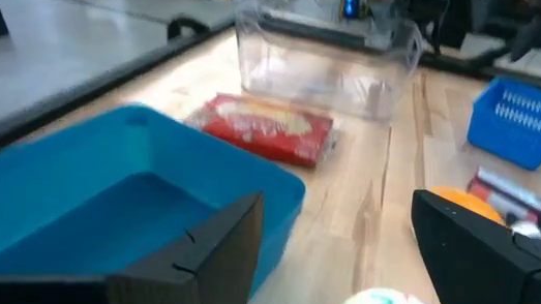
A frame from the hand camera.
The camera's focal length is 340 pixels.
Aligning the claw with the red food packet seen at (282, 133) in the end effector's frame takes 4.1 centimeters to the left and 6.1 centimeters down.
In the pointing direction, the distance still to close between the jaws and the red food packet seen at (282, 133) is 25.6 centimeters.
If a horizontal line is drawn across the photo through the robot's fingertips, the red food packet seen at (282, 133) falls above it.
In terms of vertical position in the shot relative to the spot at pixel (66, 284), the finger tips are further up.
